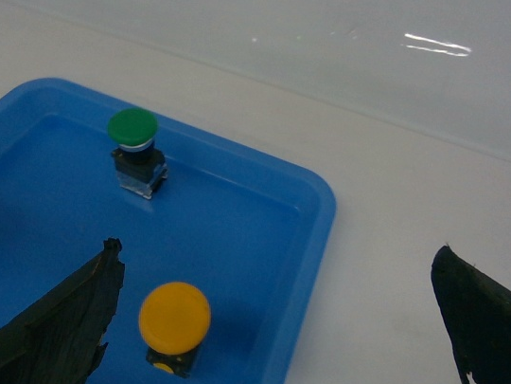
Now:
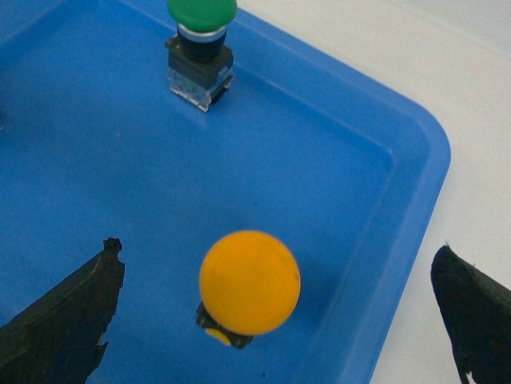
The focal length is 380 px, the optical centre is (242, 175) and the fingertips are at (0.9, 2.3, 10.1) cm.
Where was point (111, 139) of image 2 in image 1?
[75, 232]
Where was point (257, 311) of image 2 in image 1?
[180, 337]
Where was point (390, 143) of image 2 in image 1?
[295, 202]
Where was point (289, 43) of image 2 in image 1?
[207, 138]
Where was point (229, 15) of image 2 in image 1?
[153, 131]
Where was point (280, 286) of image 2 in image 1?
[195, 316]
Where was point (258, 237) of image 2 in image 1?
[178, 285]
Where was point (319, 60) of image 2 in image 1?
[231, 148]
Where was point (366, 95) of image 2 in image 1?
[269, 169]
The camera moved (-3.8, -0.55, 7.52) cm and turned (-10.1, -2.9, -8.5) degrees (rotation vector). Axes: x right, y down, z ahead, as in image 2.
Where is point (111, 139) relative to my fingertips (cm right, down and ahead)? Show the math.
Same point in image 1: (75, 232)
Lens distortion: small
With the camera's turn undone = (75, 232) rotated by (10.1, 2.9, 8.5) degrees = (97, 141)
Parallax in x = 97 - 111 = -14 px
Pixels from centre = 97 - 242 = -145 px
Depth = (focal length * move right - pixels from centre * move ahead) / parallax = (380 * (-3.8) - (-145) * 7.52) / (-14) = (-1444 - (-1090.4)) / (-14) = -353.6 / (-14) = 25.3 cm
Right of the camera = (x - centre x) * depth / focal length = (111 - 242) * 25.3 / 380 = -8.7 cm
Down from the camera = (y - centre y) * depth / focal length = (139 - 175) * 25.3 / 380 = -2.4 cm
Offset = (right, down, depth) - fingertips = (-8.7, -2.4, 25.3) - (0.9, 2.3, 10.1) = (-9.6, -4.7, 15.2) cm
Between the fingers? no
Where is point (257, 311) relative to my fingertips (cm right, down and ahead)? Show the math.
Same point in image 1: (180, 337)
Lens distortion: small
With the camera's turn undone = (180, 337) rotated by (10.1, 2.9, 8.5) degrees = (185, 253)
Parallax in x = 185 - 257 = -72 px
Pixels from centre = 185 - 242 = -57 px
Depth = (focal length * move right - pixels from centre * move ahead) / parallax = (380 * (-3.8) - (-57) * 7.52) / (-72) = (-1444 - (-428.64)) / (-72) = -1015.36 / (-72) = 14.1 cm
Right of the camera = (x - centre x) * depth / focal length = (257 - 242) * 14.1 / 380 = 0.6 cm
Down from the camera = (y - centre y) * depth / focal length = (311 - 175) * 14.1 / 380 = 5.0 cm
Offset = (right, down, depth) - fingertips = (0.6, 5.0, 14.1) - (0.9, 2.3, 10.1) = (-0.3, 2.7, 4.0) cm
Between the fingers? no
